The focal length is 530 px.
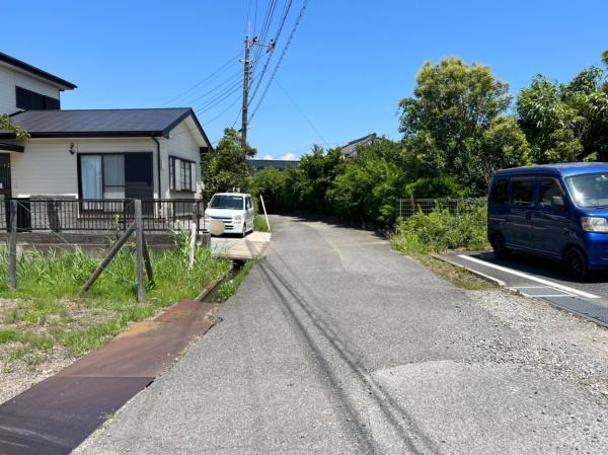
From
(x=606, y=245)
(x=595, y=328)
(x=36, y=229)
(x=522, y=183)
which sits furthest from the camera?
(x=36, y=229)

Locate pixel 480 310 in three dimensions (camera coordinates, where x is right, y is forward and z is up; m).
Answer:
(2.37, 7.05, -1.11)

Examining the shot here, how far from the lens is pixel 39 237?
1195 cm

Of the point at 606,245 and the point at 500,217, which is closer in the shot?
the point at 606,245

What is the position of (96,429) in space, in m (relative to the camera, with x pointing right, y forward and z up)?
(-1.47, 3.73, -1.43)

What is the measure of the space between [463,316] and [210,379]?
3.56 meters

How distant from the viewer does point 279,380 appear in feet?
15.2

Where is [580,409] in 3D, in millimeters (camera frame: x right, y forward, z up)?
(2023, 3854, -1336)

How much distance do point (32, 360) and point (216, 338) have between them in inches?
73.8

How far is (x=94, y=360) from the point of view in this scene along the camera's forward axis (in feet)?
17.3

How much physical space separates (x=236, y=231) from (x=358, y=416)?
15135mm

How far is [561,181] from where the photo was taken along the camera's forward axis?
912cm

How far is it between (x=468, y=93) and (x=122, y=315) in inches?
547

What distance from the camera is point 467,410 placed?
389 cm

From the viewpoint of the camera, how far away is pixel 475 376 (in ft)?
15.1

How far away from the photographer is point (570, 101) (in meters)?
17.3

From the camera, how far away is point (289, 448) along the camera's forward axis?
134 inches

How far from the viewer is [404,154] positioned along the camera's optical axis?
711 inches

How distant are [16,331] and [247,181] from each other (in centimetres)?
1948

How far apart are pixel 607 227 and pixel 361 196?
15349mm

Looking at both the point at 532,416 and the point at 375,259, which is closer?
the point at 532,416

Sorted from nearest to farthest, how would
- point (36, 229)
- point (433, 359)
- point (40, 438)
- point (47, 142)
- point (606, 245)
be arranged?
point (40, 438)
point (433, 359)
point (606, 245)
point (36, 229)
point (47, 142)

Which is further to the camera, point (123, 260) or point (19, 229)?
point (19, 229)
